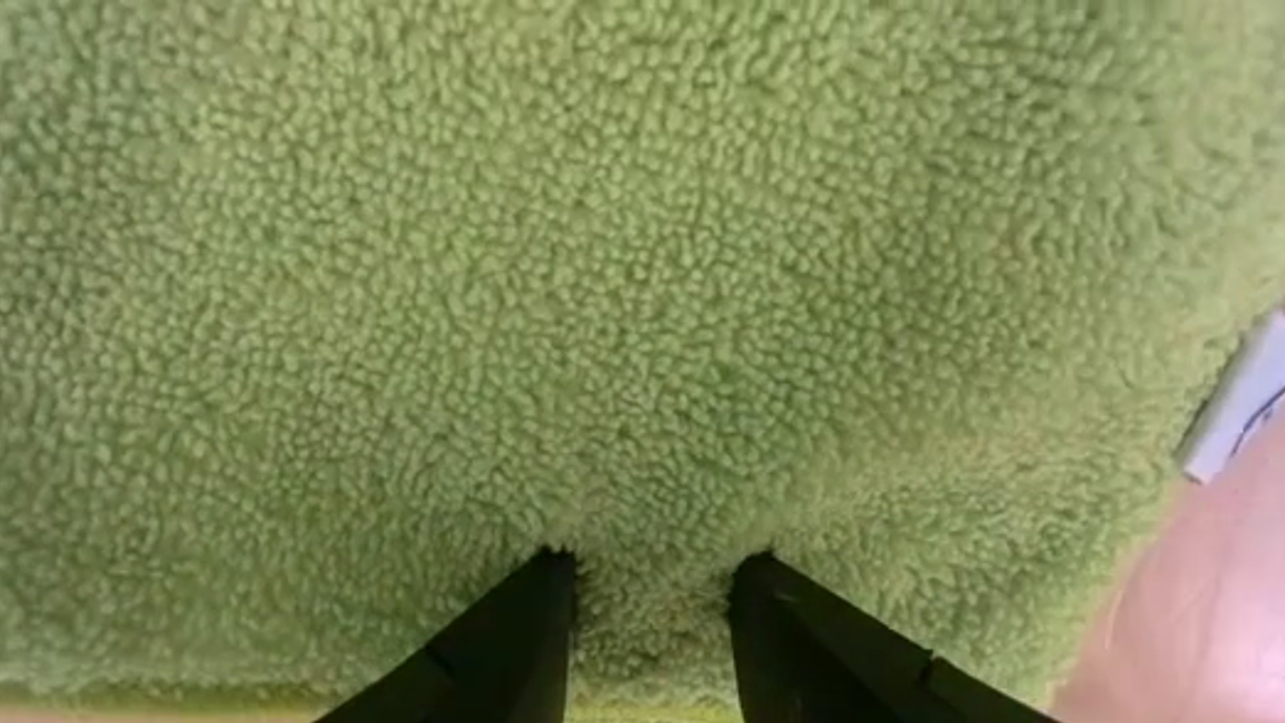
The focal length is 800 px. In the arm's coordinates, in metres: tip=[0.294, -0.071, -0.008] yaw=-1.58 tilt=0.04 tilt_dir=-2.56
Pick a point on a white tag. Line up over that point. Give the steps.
White tag: pixel (1249, 392)
Where the gripper would land: (653, 588)
Error right in the image ≈ 0.077 m
Error up in the image ≈ 0.027 m
Image right, in the arm's axes = (cos(yaw), sin(yaw)) = (cos(-1.58), sin(-1.58)) = (-0.009, -1.000)
Image up, in the arm's axes = (-sin(yaw), cos(yaw)) = (1.000, -0.009)
Move = error right * image right + error up * image up = 0.077 * (-0.009, -1.000) + 0.027 * (1.000, -0.009) = (0.026, -0.077) m
New position = tip + move = (0.294, -0.071) + (0.026, -0.077) = (0.320, -0.148) m
Length of the move = sqrt(0.026^2 + (-0.077)^2) = 0.081 m
Lined up to begin with (within 0.02 m)? 0.081 >= 0.02, so no
